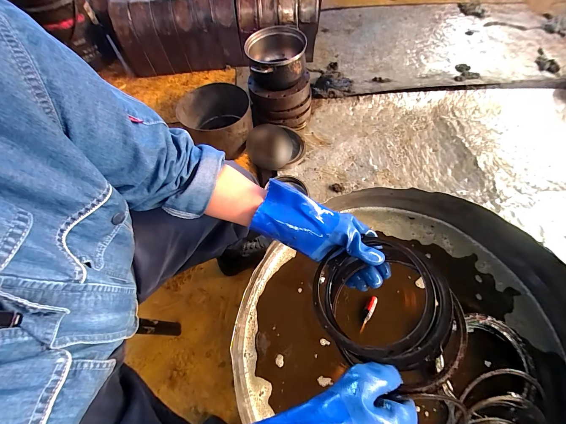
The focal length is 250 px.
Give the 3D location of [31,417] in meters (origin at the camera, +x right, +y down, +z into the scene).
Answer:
(-0.188, 0.154, 0.190)

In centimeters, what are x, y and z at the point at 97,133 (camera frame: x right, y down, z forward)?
(-17.5, -7.4, 24.0)

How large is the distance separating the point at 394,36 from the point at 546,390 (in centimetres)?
160.8

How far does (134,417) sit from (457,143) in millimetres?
1269

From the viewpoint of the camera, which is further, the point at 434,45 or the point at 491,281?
the point at 434,45

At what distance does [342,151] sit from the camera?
0.999 metres

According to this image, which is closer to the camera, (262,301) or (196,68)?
(262,301)

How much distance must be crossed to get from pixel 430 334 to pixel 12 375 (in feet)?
1.273

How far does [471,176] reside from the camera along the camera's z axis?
0.956m

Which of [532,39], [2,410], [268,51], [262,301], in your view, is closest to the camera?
[2,410]

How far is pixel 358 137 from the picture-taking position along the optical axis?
1.045 m

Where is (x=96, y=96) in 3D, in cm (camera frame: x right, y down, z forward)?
(-17.7, -10.9, 24.1)

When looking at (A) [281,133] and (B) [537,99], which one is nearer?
(A) [281,133]

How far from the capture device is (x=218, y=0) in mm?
1156

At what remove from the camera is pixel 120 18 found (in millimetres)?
1180

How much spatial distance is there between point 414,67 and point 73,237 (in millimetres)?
1571

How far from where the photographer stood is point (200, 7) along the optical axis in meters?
1.169

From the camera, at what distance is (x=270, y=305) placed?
65.8 centimetres

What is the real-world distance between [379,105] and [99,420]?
122.5 centimetres

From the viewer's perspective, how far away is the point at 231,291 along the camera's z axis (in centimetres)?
78.4

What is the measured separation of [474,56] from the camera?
1.344m

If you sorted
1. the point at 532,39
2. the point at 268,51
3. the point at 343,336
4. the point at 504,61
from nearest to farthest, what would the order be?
1. the point at 343,336
2. the point at 268,51
3. the point at 504,61
4. the point at 532,39

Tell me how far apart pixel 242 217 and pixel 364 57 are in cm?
135.4
